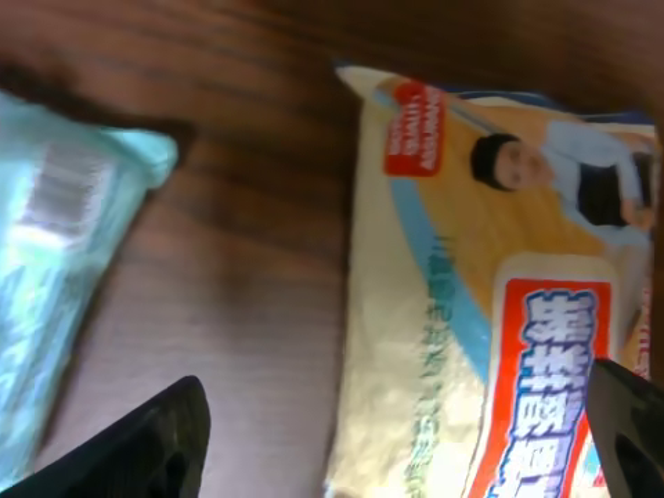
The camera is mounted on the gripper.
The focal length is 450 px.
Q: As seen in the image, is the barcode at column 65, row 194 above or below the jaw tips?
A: above
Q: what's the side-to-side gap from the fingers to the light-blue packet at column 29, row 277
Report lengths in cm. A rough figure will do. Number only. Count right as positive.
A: -9
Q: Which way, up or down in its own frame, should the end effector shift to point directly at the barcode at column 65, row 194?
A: up
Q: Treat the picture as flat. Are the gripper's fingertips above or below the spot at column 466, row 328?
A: below
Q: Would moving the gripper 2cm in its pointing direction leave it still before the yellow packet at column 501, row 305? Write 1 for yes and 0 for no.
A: 1
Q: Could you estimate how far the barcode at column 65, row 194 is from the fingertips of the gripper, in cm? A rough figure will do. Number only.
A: 10
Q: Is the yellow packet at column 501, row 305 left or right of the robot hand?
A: right
